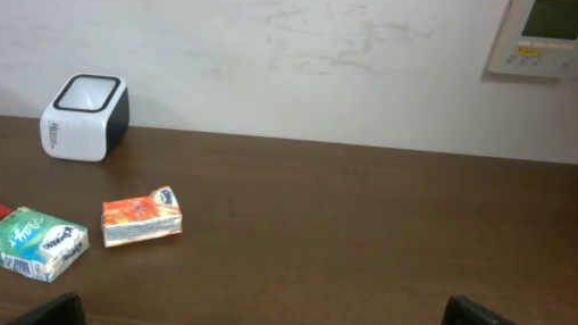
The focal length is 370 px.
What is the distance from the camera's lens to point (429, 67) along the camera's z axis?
596mm

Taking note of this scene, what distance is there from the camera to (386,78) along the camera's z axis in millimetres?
602

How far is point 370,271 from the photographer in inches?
14.31

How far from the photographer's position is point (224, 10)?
54.6cm

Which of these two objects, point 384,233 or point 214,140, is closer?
point 384,233

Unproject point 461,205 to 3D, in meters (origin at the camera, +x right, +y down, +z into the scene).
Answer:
(0.227, 0.057, 0.502)

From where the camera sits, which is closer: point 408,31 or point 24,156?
point 24,156

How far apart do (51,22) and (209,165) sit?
0.329 metres

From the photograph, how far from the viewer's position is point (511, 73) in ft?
1.961

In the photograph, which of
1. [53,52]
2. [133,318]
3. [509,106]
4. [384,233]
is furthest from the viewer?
[509,106]

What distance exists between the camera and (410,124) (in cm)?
63.9

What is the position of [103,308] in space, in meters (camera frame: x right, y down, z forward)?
(-0.150, 0.118, 0.282)

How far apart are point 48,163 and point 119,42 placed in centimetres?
21.4

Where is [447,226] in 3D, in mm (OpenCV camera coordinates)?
(190, 77, 452)

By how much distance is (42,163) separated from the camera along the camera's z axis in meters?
0.472

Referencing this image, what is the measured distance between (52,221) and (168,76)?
32.7cm

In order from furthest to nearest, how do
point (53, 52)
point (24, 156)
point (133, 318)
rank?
point (53, 52), point (24, 156), point (133, 318)

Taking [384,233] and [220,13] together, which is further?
[220,13]

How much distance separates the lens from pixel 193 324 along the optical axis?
0.280m

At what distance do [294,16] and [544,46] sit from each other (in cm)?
37.3

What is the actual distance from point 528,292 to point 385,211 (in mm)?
163

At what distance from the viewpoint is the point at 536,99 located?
62.4 cm

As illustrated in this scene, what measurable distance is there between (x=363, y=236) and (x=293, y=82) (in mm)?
292
